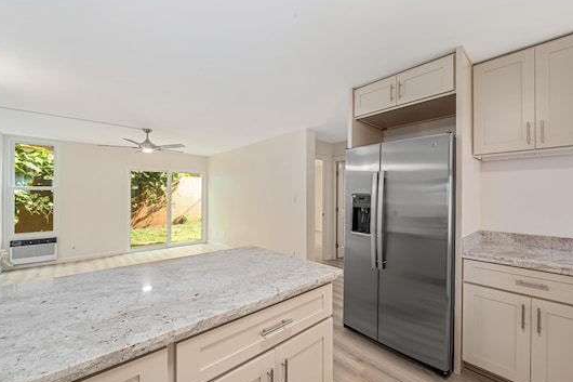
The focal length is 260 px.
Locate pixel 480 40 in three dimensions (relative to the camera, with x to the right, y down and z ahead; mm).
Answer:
(1427, -1093, 1855)

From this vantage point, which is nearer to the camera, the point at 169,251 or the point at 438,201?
the point at 438,201

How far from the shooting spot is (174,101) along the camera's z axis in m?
3.33

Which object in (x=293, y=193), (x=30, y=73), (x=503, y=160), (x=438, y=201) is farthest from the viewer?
(x=293, y=193)

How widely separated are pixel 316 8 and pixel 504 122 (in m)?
1.66

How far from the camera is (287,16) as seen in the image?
1.73 m

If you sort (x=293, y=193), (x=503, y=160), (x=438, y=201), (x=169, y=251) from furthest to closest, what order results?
(x=169, y=251), (x=293, y=193), (x=503, y=160), (x=438, y=201)

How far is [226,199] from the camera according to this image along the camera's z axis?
6.78m

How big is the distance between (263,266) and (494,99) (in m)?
2.22

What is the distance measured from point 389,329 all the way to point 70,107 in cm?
461

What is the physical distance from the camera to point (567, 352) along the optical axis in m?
1.43

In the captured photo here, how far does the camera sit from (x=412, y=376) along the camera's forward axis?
183 centimetres

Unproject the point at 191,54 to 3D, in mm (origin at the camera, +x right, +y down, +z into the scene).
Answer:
(-774, -1123, 2247)

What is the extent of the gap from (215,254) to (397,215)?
4.76ft

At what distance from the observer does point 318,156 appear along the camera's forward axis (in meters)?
5.28

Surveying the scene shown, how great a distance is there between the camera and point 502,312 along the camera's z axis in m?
1.68

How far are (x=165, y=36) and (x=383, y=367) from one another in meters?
3.04

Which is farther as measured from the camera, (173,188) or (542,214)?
(173,188)

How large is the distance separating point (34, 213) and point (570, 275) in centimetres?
787

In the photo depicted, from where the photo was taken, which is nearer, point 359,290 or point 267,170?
point 359,290

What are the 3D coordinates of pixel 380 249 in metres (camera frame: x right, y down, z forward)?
(0.81, 0.51, 2.14)

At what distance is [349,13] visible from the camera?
1.67 m

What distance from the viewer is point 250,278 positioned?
1261mm
